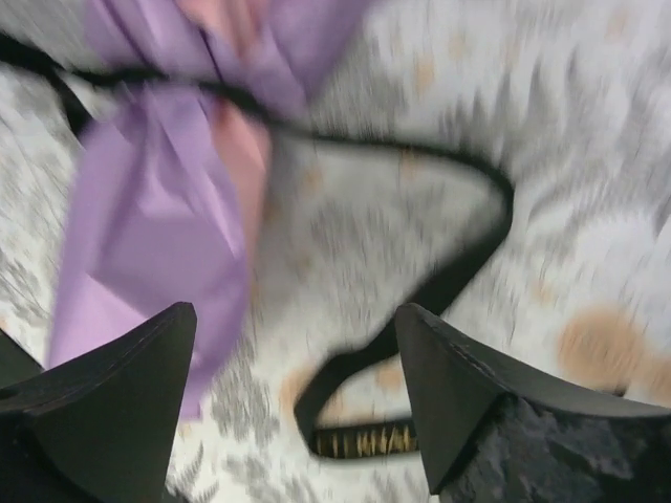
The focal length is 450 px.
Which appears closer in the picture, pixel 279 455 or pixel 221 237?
pixel 221 237

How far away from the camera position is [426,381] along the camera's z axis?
120 millimetres

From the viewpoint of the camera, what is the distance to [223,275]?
242mm

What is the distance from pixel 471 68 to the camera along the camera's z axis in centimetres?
28.7

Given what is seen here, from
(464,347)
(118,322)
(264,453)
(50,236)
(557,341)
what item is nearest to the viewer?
(464,347)

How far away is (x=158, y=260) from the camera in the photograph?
0.245 meters

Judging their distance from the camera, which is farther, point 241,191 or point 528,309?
point 528,309

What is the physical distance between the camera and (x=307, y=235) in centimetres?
29.8

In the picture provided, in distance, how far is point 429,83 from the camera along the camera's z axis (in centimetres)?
29.1

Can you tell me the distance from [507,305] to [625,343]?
0.212ft

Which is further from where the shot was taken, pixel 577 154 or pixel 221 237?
pixel 577 154

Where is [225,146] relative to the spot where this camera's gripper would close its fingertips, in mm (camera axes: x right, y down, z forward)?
(-44, -75, 86)

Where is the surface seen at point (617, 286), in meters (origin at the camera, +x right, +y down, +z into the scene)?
(0.159, 0.020, 0.268)

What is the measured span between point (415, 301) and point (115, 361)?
217 millimetres

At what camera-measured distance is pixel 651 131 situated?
0.270 m

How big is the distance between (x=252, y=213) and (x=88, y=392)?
0.175 m

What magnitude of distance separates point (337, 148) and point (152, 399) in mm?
224

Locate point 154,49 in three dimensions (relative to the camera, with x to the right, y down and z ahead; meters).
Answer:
(-0.097, -0.108, 0.236)

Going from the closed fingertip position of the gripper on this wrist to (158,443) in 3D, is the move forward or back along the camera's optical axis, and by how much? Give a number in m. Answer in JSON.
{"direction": "back", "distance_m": 0.040}

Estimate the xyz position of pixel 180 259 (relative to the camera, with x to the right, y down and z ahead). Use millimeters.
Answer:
(-87, 4, 248)

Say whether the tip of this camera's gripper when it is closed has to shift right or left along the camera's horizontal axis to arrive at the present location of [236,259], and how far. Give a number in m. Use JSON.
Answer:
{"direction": "left", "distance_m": 0.041}

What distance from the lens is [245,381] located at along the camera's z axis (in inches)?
11.77

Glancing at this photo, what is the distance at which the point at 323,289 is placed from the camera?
0.966ft

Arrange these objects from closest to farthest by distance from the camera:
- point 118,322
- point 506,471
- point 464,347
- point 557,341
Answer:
point 506,471 < point 464,347 < point 118,322 < point 557,341

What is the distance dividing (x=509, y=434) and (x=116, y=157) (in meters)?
0.236

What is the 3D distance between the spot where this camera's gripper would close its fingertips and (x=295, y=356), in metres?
0.155

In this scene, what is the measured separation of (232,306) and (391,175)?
13.2 cm
